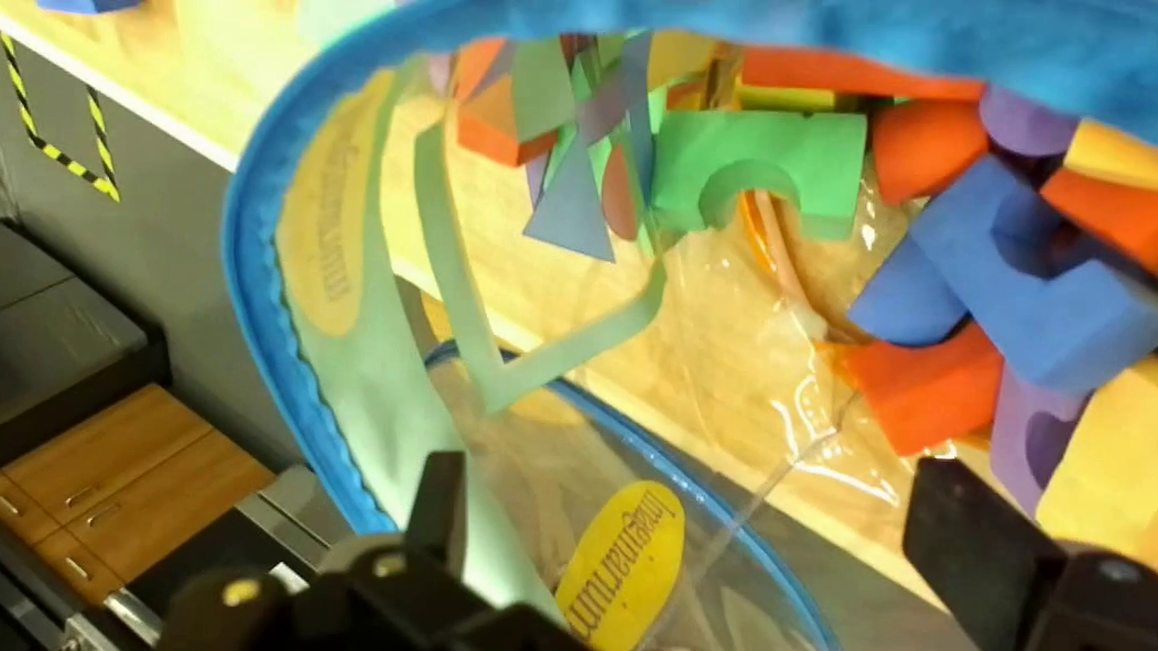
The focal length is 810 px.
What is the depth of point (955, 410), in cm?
32.9
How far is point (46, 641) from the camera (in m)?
2.188
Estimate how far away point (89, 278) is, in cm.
286.5
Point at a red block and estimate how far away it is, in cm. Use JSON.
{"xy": [926, 386], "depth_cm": 32.9}
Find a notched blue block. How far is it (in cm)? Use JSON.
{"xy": [1037, 277], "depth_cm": 25.9}
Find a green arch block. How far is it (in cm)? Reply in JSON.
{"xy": [759, 164], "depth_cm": 30.2}
